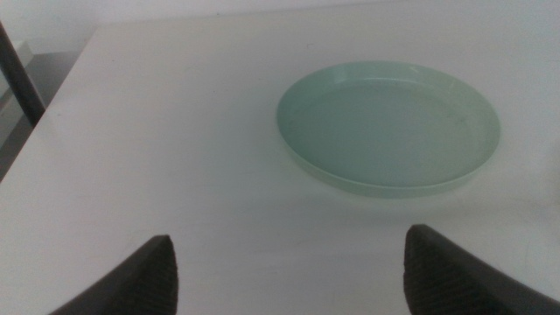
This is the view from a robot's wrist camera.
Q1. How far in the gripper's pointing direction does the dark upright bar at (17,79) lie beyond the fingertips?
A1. It's 28.5 cm.

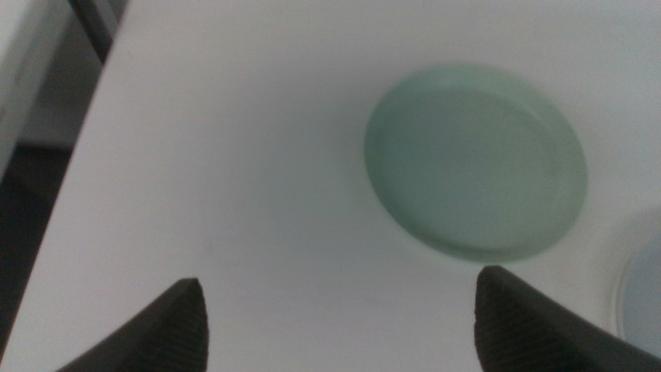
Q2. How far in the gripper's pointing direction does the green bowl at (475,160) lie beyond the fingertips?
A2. It's 27.9 cm.

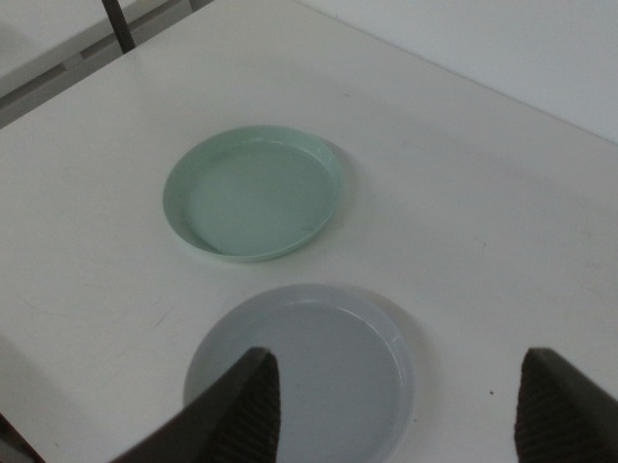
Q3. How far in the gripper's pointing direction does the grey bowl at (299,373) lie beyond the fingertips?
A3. It's 32.2 cm.

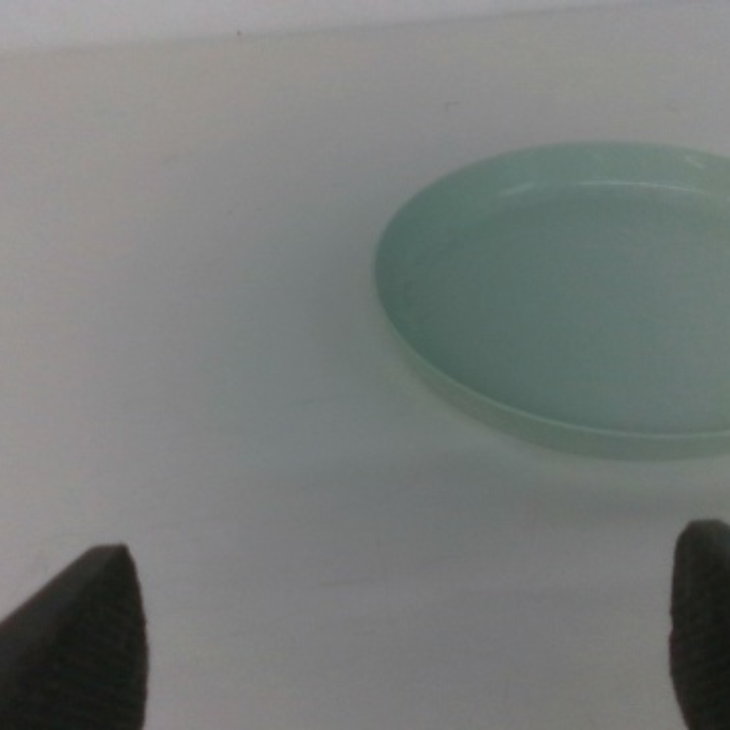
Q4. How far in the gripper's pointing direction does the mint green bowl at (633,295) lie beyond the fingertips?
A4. It's 24.6 cm.

